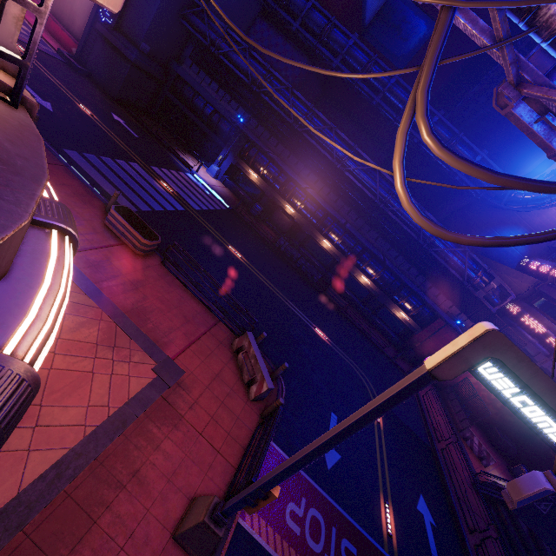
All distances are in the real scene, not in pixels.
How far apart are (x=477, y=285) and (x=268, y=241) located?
1818 centimetres

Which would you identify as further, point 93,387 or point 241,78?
point 241,78

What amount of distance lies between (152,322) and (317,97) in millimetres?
34825

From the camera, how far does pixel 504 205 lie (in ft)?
79.6

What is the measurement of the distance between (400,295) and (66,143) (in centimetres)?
2734

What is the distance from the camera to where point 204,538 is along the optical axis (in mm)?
5699

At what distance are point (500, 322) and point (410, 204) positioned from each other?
97.7ft

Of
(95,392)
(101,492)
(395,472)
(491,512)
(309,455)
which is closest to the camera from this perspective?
(309,455)

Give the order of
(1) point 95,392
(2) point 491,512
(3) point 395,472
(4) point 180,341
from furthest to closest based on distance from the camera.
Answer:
(2) point 491,512, (3) point 395,472, (4) point 180,341, (1) point 95,392

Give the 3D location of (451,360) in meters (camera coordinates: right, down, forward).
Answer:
(2.32, 1.10, 3.73)

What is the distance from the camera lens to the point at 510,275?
27.2 metres

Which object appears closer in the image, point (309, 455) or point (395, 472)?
point (309, 455)

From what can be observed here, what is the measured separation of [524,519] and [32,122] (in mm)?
8440

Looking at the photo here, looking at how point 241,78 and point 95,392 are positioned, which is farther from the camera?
point 241,78

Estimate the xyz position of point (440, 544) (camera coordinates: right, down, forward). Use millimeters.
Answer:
(6702, 11015, 11500)

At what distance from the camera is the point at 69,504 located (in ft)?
17.0

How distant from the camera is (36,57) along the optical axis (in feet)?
65.8

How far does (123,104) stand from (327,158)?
1936 centimetres

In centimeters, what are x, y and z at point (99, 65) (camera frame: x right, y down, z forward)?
(-1574, -1873, 2452)

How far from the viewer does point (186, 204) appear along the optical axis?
62.8 feet

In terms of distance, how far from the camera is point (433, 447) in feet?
57.4

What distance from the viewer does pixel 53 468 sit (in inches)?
210

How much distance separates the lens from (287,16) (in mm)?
25141
